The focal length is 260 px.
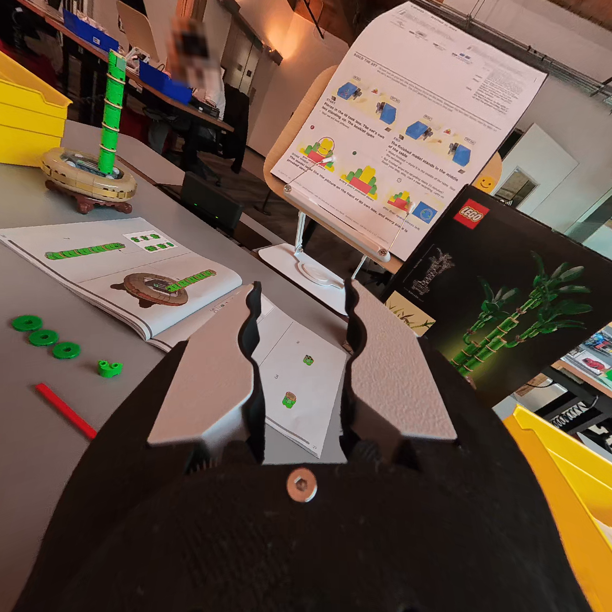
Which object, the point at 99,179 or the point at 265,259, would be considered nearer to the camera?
the point at 99,179

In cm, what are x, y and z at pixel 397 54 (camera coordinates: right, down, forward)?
(14.6, -40.2, 41.0)

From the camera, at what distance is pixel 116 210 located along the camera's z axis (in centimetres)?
39.0

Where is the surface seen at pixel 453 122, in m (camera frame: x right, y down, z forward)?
(0.224, -0.280, 0.392)

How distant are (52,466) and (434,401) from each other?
21.1 cm

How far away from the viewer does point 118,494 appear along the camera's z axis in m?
0.052

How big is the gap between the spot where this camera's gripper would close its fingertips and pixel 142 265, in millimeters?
262

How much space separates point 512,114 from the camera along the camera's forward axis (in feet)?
1.244

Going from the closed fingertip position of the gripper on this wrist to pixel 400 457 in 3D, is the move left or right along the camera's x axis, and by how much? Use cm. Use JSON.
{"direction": "right", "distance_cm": 2.5}

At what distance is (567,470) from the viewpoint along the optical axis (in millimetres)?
299

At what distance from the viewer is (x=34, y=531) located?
0.129m

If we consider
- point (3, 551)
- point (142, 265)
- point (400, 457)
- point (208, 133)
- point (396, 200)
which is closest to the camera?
point (400, 457)

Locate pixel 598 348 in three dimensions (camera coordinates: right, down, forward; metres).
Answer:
(1.723, 0.251, 1.515)

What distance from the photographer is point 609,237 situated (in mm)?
3020

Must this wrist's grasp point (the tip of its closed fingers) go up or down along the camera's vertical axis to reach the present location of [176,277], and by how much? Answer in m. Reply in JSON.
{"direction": "up", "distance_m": 0.023}

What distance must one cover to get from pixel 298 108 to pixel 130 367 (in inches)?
18.55

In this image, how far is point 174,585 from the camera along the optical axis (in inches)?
1.53

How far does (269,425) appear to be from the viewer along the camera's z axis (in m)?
0.238

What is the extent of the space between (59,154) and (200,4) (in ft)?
11.930

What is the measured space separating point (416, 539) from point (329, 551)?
0.049 ft

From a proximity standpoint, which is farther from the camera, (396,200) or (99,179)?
(396,200)

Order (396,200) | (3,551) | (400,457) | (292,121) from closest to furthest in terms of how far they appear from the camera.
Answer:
1. (400,457)
2. (3,551)
3. (396,200)
4. (292,121)

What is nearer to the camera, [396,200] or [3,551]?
[3,551]

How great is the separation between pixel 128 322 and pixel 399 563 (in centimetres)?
27.0

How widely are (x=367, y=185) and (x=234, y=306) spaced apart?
0.390 m

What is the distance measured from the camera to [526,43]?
3.100 m

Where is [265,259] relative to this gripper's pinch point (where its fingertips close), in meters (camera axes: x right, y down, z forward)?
(-0.078, -0.078, 0.351)
